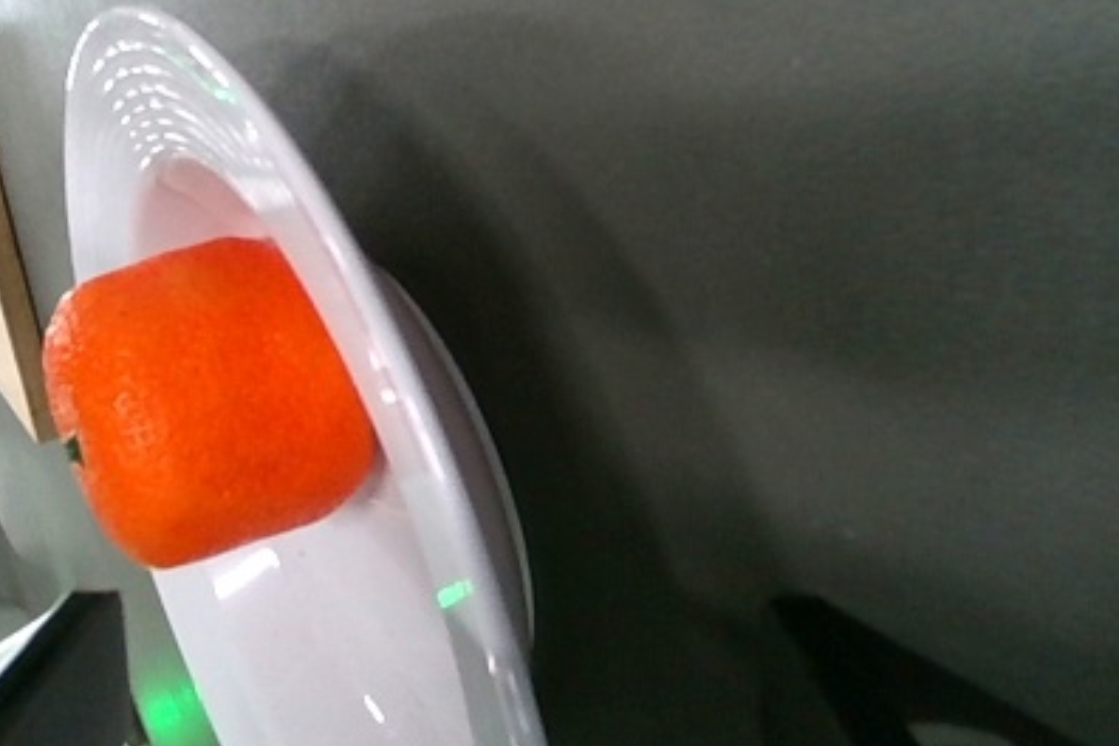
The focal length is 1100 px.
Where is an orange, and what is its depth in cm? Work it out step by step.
Location: (210, 397)
Edge pixels: (151, 259), (261, 537)
Size in pixels = sqrt((261 - 151)^2 + (537 - 259)^2) = 299 px
Real size: about 5.7 cm
Distance = focal length * real size / size in pixels = 1100 * 5.7 / 299 = 21.0 cm
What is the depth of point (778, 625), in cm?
14.1
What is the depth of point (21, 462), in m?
0.861
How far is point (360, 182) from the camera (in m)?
0.215
